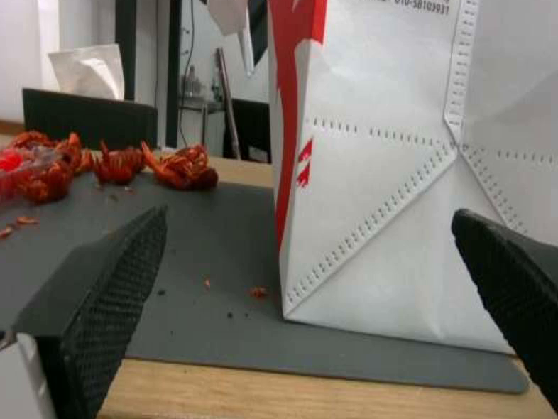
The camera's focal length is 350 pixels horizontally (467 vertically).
Which has the larger depth value, point (87, 407) or point (142, 18)?
A. point (87, 407) B. point (142, 18)
Answer: B
Which lies at a shorter distance from the camera: point (403, 263) or point (517, 335)?
A. point (517, 335) B. point (403, 263)
Answer: A
Please estimate how far point (403, 263) lies from point (517, 335).
A. 128 mm B. 180 mm
Answer: A
camera to point (98, 197) distance pls
A. 1793 mm B. 411 mm C. 858 mm
Answer: B
Estimate the distance from the camera to point (208, 255).
A. 305 mm B. 486 mm
Answer: A
Point (356, 280) — depth?
A. 378 mm B. 221 mm C. 130 mm D. 76 mm
Answer: B
how far apart point (142, 18) and point (356, 280)
A. 238 mm B. 485 mm C. 989 mm D. 117 mm
Answer: C
